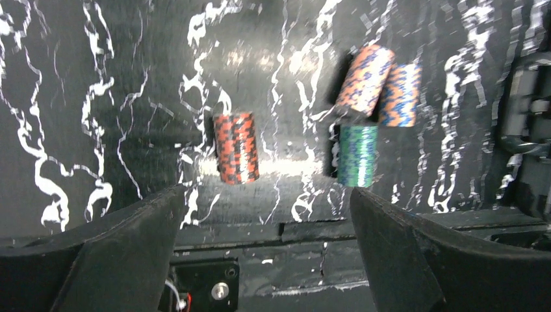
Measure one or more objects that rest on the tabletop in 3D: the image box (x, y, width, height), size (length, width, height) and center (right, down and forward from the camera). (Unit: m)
orange patterned cylinder: [336, 45, 58, 71], [0.069, 0.035, 0.040], [0.090, -0.083, 0.308] m
orange patterned cylinder: [379, 64, 43, 63], [0.066, 0.033, 0.040], [0.135, -0.069, 0.325] m

